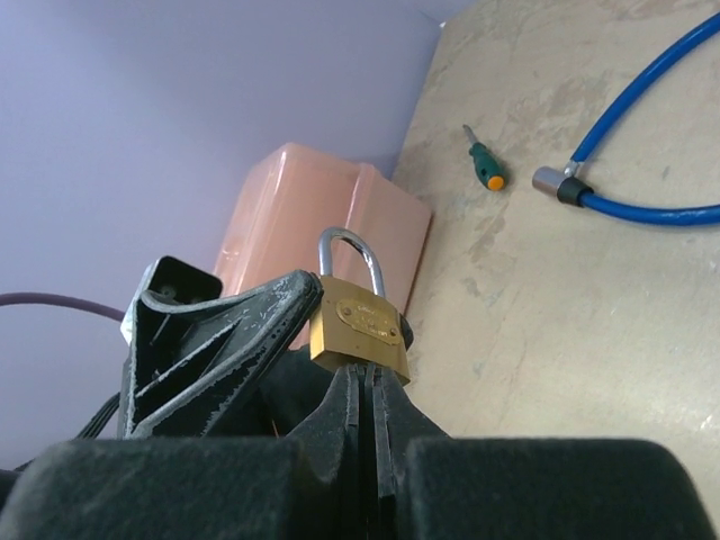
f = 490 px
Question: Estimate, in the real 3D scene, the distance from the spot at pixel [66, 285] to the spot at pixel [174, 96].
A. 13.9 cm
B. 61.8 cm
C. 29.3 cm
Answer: C

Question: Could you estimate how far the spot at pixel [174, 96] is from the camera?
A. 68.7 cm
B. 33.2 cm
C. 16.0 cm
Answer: A

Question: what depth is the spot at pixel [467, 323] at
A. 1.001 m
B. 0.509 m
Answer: B

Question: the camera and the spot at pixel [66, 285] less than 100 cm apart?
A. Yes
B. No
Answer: A

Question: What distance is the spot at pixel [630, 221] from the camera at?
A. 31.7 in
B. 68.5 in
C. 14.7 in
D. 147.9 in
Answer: C

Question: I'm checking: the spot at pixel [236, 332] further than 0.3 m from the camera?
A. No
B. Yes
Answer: A

